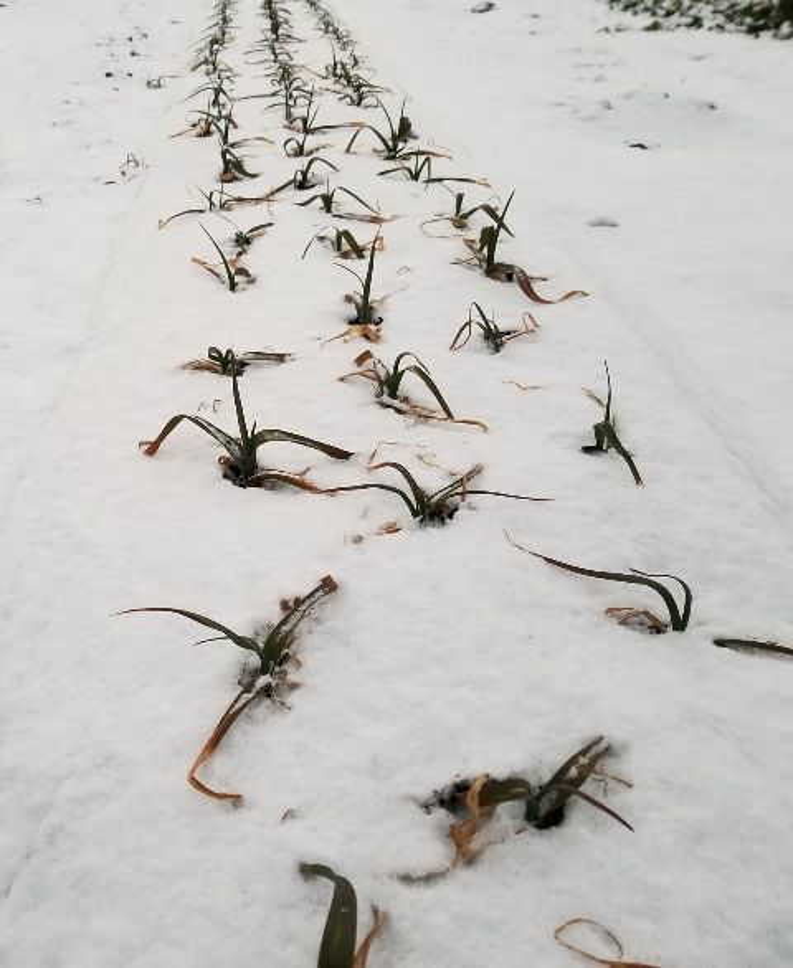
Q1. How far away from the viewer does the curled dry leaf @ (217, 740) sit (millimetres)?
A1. 991 millimetres

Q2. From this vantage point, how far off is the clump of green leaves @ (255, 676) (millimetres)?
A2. 1072 millimetres

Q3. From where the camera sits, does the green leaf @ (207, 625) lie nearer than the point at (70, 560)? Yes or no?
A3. Yes

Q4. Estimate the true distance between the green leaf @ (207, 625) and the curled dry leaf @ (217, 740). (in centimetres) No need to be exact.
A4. 12 centimetres

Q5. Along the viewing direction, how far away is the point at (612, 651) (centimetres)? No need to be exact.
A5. 109 centimetres

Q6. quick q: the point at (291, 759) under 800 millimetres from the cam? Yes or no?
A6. No

